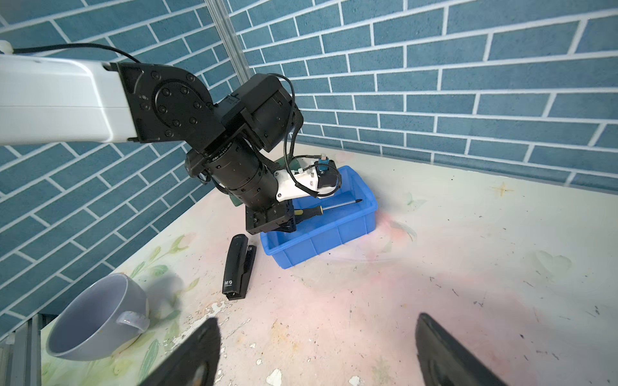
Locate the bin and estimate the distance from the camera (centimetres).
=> (327, 240), 37.1 cm
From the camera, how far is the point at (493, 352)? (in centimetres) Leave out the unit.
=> 24.1
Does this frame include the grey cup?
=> yes
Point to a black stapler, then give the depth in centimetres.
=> (238, 270), 37.2 cm
